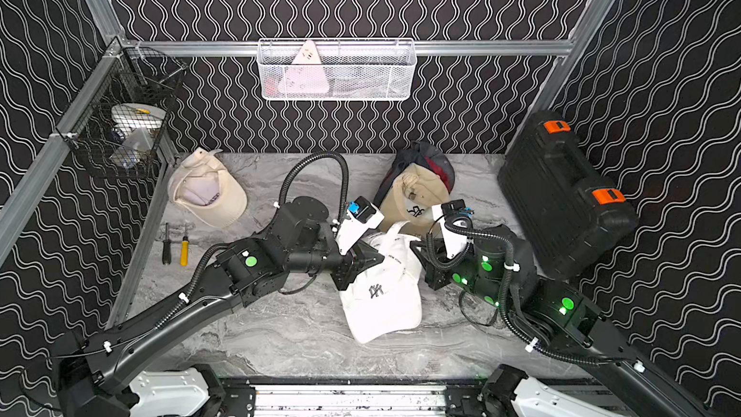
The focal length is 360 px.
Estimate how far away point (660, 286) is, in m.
0.700
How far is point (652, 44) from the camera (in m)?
0.727
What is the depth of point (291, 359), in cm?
82.7
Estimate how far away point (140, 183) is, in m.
1.090
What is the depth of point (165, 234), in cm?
102.5
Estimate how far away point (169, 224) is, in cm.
105.4
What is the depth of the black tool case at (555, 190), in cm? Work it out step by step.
Edges: (517, 215), (593, 165)
Actual span ≈ 24.5 cm
Span in the image = sqrt((593 - 517)^2 + (215 - 165)^2) = 91 px
Distance from the camera = focal length * actual span / span in the image = 360 * 24.5 / 91 = 96.9 cm
